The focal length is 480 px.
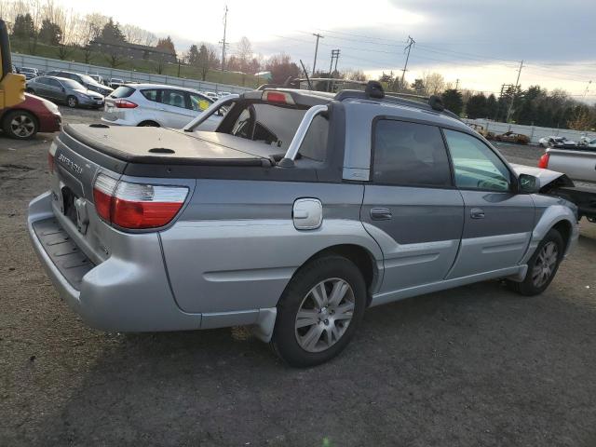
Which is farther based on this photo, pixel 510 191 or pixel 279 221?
pixel 510 191

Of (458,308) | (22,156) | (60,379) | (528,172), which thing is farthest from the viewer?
(22,156)

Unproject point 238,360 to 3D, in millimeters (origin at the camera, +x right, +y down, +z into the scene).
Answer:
(-393, 912, 3158)

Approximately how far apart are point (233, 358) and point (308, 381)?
537mm

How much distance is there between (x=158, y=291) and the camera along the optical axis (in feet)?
8.01

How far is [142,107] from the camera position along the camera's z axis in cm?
1152

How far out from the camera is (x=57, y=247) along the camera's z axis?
3.10m

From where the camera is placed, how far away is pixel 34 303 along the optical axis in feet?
11.8

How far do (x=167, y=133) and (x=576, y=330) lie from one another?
4016 millimetres

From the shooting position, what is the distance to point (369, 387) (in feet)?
9.96

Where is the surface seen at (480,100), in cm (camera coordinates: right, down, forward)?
(2849, -1931, 7444)

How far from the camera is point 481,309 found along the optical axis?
459 centimetres

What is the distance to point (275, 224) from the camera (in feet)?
8.79

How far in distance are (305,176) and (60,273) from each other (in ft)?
5.08

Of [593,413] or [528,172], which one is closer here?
[593,413]

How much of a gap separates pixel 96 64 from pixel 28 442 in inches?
2972

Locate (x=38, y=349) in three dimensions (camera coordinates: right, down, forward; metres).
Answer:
(-1.64, 0.80, 3.00)

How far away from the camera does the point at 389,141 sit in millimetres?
3383

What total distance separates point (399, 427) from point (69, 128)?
3.00 metres

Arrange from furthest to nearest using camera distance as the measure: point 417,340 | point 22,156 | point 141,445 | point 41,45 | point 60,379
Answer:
point 41,45 → point 22,156 → point 417,340 → point 60,379 → point 141,445

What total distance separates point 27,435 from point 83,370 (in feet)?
1.87

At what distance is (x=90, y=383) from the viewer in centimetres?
275

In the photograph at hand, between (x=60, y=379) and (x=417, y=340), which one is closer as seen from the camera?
(x=60, y=379)
